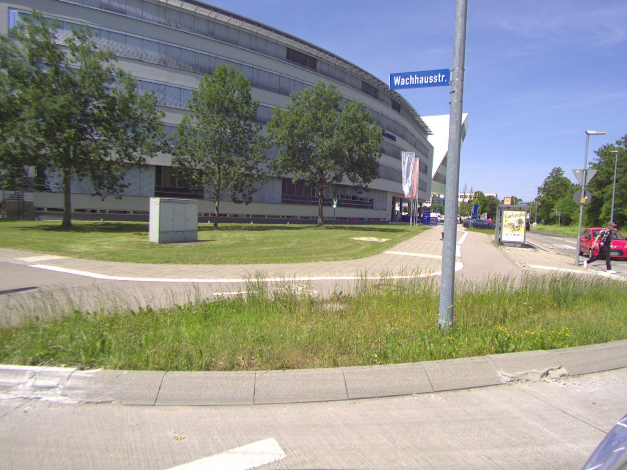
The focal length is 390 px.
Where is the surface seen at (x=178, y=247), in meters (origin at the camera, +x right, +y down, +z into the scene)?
(-4.67, 0.41, 13.48)

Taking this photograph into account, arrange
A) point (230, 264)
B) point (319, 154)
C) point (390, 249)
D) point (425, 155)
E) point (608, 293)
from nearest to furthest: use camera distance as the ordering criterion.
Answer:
point (608, 293), point (230, 264), point (390, 249), point (319, 154), point (425, 155)

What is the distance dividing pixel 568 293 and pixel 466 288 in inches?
67.3

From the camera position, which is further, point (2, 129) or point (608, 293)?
point (2, 129)

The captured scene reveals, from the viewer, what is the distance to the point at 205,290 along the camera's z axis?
739 centimetres

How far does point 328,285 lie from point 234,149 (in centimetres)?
2038

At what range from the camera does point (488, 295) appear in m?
7.21

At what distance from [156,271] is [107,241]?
7350 mm

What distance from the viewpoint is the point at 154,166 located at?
33.6m

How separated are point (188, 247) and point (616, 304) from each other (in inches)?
464

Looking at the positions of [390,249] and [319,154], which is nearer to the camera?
[390,249]

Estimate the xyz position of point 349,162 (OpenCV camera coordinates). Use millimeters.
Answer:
(2661, -5183, 28788)

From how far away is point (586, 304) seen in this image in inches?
275

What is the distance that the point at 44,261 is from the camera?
10.0 meters

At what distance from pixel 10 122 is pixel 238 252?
1478cm

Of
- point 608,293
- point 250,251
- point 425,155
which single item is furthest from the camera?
point 425,155

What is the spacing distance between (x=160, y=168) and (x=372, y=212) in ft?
93.9

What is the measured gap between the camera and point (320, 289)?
7.83 metres

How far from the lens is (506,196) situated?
2750cm

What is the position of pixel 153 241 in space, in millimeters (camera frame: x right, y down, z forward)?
(-5880, 240, 14398)

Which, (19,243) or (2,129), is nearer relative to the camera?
(19,243)

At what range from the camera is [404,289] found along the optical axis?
6.54 metres

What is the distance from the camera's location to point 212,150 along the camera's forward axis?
2600 cm
